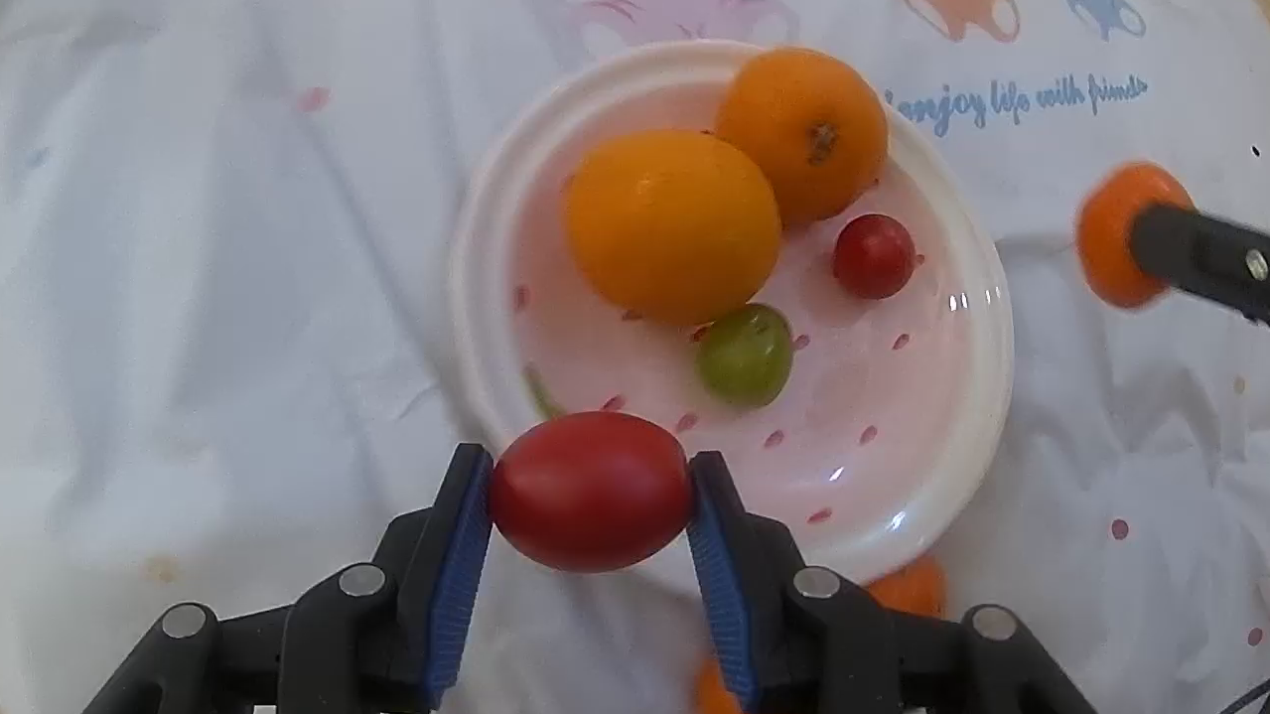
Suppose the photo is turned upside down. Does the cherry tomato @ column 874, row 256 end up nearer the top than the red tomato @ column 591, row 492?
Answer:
No
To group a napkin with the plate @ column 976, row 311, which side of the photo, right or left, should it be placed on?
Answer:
Right
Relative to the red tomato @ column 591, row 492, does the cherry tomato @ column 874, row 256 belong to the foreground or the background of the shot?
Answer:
The background
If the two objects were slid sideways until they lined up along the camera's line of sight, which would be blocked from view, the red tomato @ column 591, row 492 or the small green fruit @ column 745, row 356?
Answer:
The small green fruit
